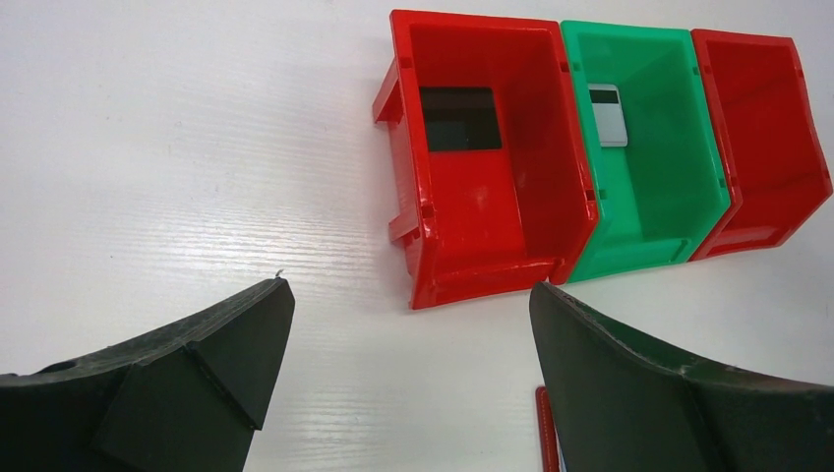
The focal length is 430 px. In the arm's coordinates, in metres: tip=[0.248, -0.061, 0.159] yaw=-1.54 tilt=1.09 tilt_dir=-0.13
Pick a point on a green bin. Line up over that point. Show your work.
Green bin: pixel (661, 196)
Spot straight below the gripper: (351, 301)
Gap right in the image ≈ 0.252 m
Gap up in the image ≈ 0.091 m
Image right, in the arm's axes = (cos(yaw), sin(yaw)) = (cos(-1.54), sin(-1.54)) = (0.031, -1.000)
Image up, in the arm's axes = (-sin(yaw), cos(yaw)) = (1.000, 0.031)
Move = gap right × image right + gap up × image up = 0.252 × (0.031, -1.000) + 0.091 × (1.000, 0.031) = (0.099, -0.249) m
Target = tip + move = (0.248, -0.061) + (0.099, -0.249) = (0.347, -0.310) m
Length of the move = √(0.099² + (-0.249)²) = 0.268 m
Already lined up (within 0.02 m)? 0.268 ≥ 0.02, so no
